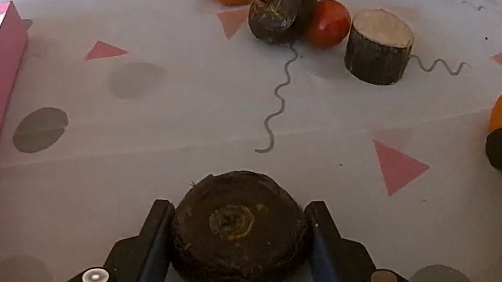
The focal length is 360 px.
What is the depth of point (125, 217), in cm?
12.3
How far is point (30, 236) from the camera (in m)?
0.114
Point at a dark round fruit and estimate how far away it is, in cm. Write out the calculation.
Pixel: (239, 232)
Edges: (182, 276), (288, 193)
Apparent size = sqrt((288 - 182)**2 + (276 - 193)**2) = 135 px
True size ~ 4.0 cm
Distance = focal length * true size / apparent size = 360 * 4.0 / 135 = 10.7 cm
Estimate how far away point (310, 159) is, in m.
0.141
